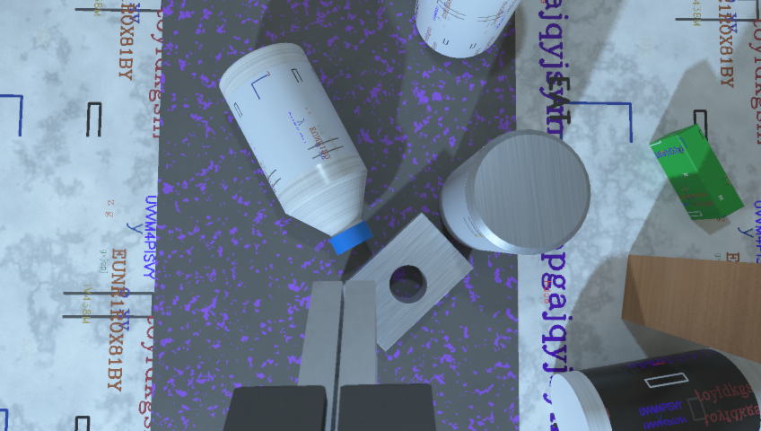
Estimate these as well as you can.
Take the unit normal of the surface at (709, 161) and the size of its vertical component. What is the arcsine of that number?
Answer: roughly 90 deg
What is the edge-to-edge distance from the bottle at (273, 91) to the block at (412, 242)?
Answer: roughly 12mm
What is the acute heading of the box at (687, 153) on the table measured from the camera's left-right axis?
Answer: roughly 62 deg
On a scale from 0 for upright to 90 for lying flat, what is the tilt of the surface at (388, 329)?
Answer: roughly 90 deg
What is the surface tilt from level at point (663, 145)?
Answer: roughly 90 deg
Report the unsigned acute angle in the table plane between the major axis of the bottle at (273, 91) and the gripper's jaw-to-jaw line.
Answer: roughly 63 deg
